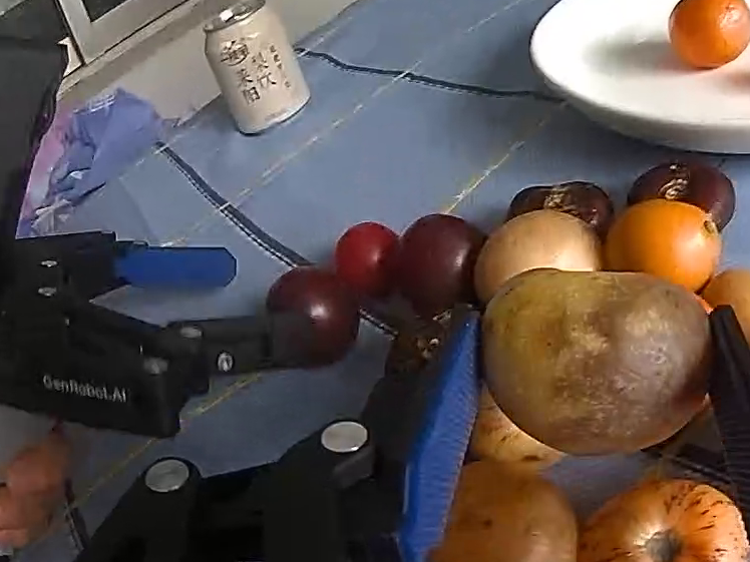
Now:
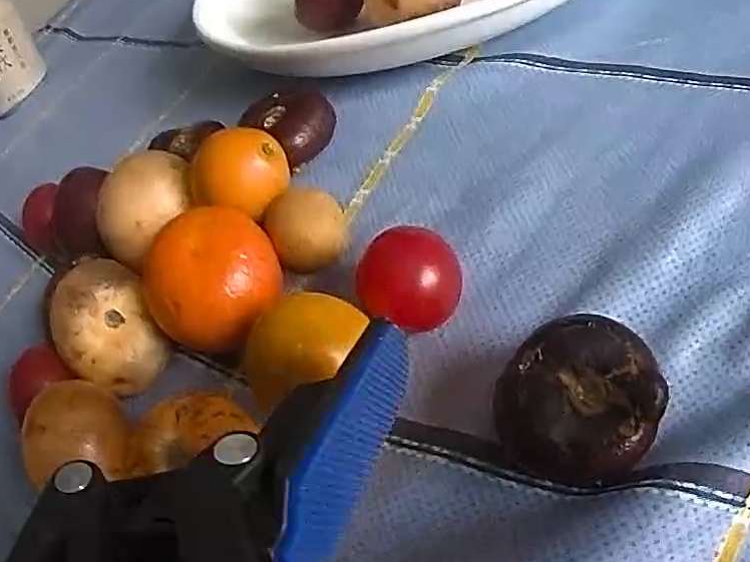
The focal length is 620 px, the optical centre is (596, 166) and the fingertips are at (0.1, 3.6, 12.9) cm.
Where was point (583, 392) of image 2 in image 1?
out of view
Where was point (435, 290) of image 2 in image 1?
out of view
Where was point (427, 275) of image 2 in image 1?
out of view
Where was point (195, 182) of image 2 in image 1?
[615, 251]
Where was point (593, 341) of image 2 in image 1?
out of view
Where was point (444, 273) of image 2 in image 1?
out of view
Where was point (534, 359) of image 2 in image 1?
out of view
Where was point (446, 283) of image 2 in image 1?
out of view
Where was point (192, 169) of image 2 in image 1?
[609, 238]
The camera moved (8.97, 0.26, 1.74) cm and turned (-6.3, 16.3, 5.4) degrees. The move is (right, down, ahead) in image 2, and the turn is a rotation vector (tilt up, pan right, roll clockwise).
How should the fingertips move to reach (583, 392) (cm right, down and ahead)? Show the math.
In image 1: out of view, so can't triangulate
Depth ~ 13.1 cm
Right of the camera ~ -0.3 cm
Down from the camera ~ 5.0 cm
From the fingertips = (right, down, depth) - fingertips = (-0.3, 5.0, 13.1) - (0.1, 3.6, 12.9) = (-0.4, 1.4, 0.2) cm
Would closing now pinch that exact spot? maybe
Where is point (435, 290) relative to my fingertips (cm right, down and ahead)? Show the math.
In image 1: out of view, so can't triangulate
Depth ~ 16.0 cm
Right of the camera ~ -4.3 cm
Down from the camera ~ 3.3 cm
From the fingertips = (right, down, depth) - fingertips = (-4.3, 3.3, 16.0) - (0.1, 3.6, 12.9) = (-4.4, -0.3, 3.1) cm
Would closing now pinch that exact spot? no
